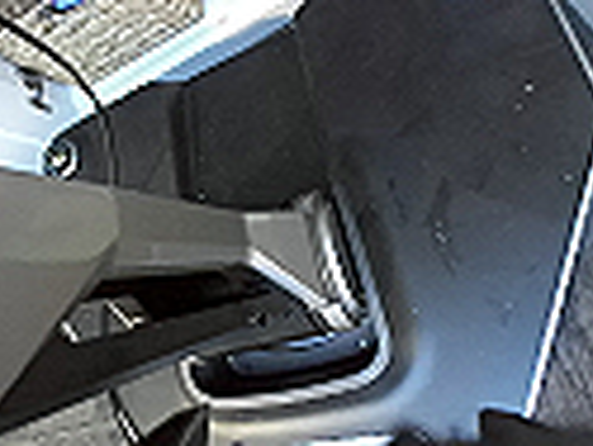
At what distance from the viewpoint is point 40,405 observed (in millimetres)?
119

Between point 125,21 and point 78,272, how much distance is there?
690 mm

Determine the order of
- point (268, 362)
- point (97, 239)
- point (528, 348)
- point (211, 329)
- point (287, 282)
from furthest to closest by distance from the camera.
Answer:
point (268, 362) → point (528, 348) → point (287, 282) → point (211, 329) → point (97, 239)

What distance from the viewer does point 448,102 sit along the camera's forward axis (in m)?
0.41

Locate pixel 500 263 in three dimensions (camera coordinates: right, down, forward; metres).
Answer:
(0.176, 0.035, 0.369)

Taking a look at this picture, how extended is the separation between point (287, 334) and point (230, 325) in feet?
0.41

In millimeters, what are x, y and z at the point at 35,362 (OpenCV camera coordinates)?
(-80, 43, 122)

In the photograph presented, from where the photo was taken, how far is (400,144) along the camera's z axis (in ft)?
1.37

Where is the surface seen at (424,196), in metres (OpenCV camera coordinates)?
(0.121, -0.025, 0.400)

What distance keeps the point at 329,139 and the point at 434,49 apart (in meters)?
0.14

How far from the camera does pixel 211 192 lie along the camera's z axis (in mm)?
522

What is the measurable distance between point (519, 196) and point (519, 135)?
5.7 centimetres

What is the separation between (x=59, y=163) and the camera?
573 mm

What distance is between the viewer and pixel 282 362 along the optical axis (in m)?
0.45

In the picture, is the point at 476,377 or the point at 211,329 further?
the point at 476,377

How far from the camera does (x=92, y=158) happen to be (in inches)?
22.47

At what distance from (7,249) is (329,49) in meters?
0.43

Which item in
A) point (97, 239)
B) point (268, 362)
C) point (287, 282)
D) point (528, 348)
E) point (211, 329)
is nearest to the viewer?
point (97, 239)

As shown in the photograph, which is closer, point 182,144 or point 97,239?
point 97,239

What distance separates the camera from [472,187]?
0.39 m

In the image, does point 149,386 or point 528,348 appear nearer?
point 528,348

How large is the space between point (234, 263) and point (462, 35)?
331 millimetres

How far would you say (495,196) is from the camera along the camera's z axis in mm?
380
